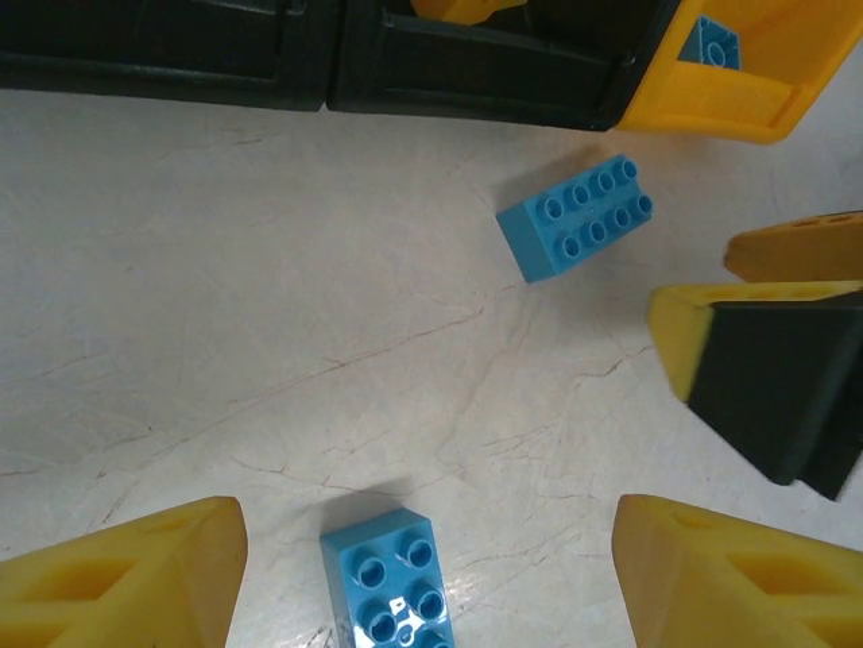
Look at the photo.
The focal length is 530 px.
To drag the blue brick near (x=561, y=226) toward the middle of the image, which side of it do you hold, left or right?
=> left
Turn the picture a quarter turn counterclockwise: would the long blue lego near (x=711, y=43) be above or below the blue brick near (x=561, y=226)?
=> above
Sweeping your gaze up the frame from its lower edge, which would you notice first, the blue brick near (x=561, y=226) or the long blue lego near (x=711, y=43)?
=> the blue brick
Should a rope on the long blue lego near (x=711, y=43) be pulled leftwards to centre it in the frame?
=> yes
